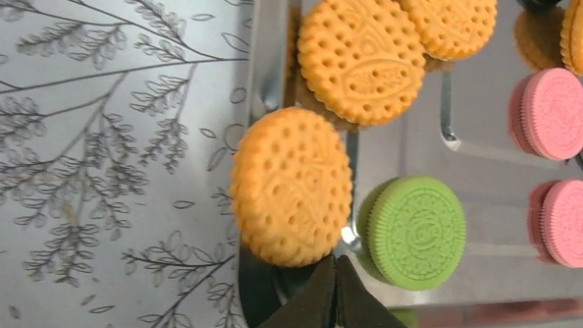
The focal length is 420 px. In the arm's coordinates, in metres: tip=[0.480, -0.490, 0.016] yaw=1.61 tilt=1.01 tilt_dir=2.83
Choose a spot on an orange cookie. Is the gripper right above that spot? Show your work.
Orange cookie: at (291, 189)
Spot straight below the gripper: (325, 259)
Gap right in the picture ≈ -0.022 m
Gap up in the picture ≈ 0.024 m
Picture right, in the arm's axes = (cos(yaw), sin(yaw)) = (cos(1.61), sin(1.61)) = (-0.039, 0.999)
Picture up, in the arm's axes = (-sin(yaw), cos(yaw)) = (-0.999, -0.039)
Move = gap right * picture right + gap up * picture up = -0.022 * (-0.039, 0.999) + 0.024 * (-0.999, -0.039) = (-0.023, -0.023) m
Goal = tip + move = (0.480, -0.490) + (-0.023, -0.023) = (0.457, -0.513) m
Length of the move = sqrt((-0.023)^2 + (-0.023)^2) = 0.033 m
Lined up (within 0.02 m)? 0.033 >= 0.02, so no
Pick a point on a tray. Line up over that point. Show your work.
Tray: at (510, 296)
Spot straight below the gripper: (325, 259)
Gap right in the picture ≈ 0.100 m
Gap up in the picture ≈ -0.021 m
Picture right, in the arm's axes = (cos(yaw), sin(yaw)) = (cos(1.61), sin(1.61)) = (-0.039, 0.999)
Picture up, in the arm's axes = (-sin(yaw), cos(yaw)) = (-0.999, -0.039)
Move = gap right * picture right + gap up * picture up = 0.100 * (-0.039, 0.999) + (-0.021) * (-0.999, -0.039) = (0.017, 0.101) m
Goal = tip + move = (0.480, -0.490) + (0.017, 0.101) = (0.497, -0.389) m
Length of the move = sqrt(0.017^2 + 0.101^2) = 0.102 m
Already lined up (within 0.02 m)? 0.102 >= 0.02, so no
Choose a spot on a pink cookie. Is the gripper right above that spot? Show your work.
Pink cookie: at (571, 208)
Spot straight below the gripper: (325, 259)
Gap right in the picture ≈ 0.136 m
Gap up in the picture ≈ 0.022 m
Picture right, in the arm's axes = (cos(yaw), sin(yaw)) = (cos(1.61), sin(1.61)) = (-0.039, 0.999)
Picture up, in the arm's axes = (-sin(yaw), cos(yaw)) = (-0.999, -0.039)
Move = gap right * picture right + gap up * picture up = 0.136 * (-0.039, 0.999) + 0.022 * (-0.999, -0.039) = (-0.027, 0.135) m
Goal = tip + move = (0.480, -0.490) + (-0.027, 0.135) = (0.453, -0.355) m
Length of the move = sqrt((-0.027)^2 + 0.135^2) = 0.138 m
Lined up (within 0.02 m)? 0.138 >= 0.02, so no
